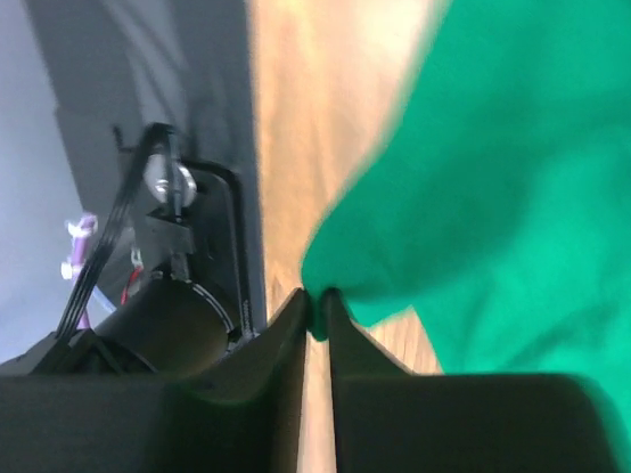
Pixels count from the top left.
How far into the scene is the t-shirt at pixel (535, 168), counting from the camera? 15.4 cm
How far into the scene is the spot at pixel (349, 106), counting from the camera? 17.2 cm
How far into the scene is the spot at pixel (374, 171), counting from the camera? 17.9 cm
How far into the scene is the spot at pixel (576, 59), counting from the camera? 13.1 cm
How far into the scene is the spot at pixel (483, 311), counting from the camera? 19.2 cm
